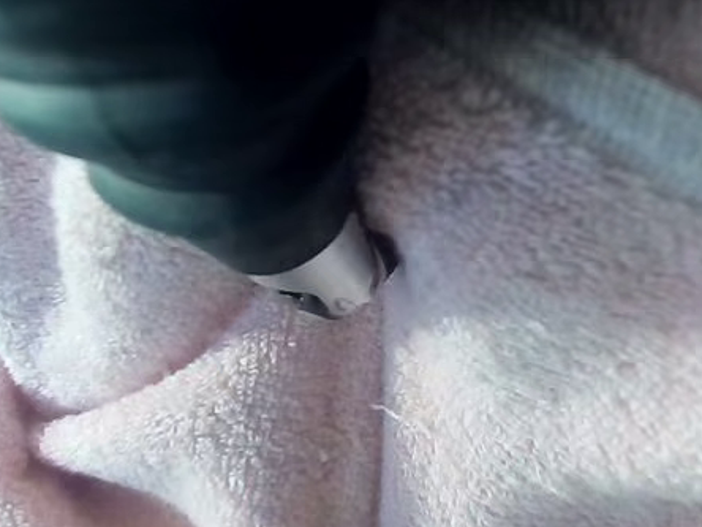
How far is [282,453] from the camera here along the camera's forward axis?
0.331ft

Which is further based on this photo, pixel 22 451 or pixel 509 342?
pixel 22 451

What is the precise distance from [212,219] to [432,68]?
5.3 centimetres

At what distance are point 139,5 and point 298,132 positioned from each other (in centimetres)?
2.5

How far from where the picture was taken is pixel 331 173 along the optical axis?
79 mm

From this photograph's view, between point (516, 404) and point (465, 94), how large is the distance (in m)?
0.063

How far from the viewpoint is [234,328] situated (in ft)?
0.332

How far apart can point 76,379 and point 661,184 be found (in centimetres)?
13.1

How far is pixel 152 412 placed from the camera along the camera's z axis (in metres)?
0.105

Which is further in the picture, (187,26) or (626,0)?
(626,0)

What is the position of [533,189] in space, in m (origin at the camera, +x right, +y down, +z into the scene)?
(0.037, -0.015, 0.093)

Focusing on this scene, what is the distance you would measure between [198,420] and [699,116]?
11.5 centimetres

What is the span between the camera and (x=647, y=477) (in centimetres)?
9.2

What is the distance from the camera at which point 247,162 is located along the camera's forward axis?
2.65 inches

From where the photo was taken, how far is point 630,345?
94mm

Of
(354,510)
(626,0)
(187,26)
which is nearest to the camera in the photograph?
(187,26)

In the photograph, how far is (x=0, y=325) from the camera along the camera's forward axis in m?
0.111

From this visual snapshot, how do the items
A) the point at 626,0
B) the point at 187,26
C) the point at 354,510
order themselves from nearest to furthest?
1. the point at 187,26
2. the point at 626,0
3. the point at 354,510

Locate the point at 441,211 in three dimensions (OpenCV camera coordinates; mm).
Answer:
(18, -11, 95)

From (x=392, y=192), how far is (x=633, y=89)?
50 millimetres

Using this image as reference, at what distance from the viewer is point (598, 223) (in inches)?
3.66

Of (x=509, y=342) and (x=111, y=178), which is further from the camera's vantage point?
(x=509, y=342)

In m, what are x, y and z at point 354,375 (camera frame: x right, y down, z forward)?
(0.001, 0.024, 0.103)
